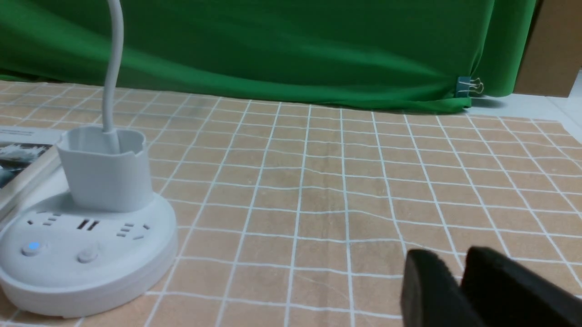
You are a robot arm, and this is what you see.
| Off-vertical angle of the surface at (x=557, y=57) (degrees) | 4 degrees |
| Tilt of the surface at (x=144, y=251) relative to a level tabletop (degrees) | 21 degrees |
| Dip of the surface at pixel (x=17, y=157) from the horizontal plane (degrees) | 1 degree |
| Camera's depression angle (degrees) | 30 degrees |
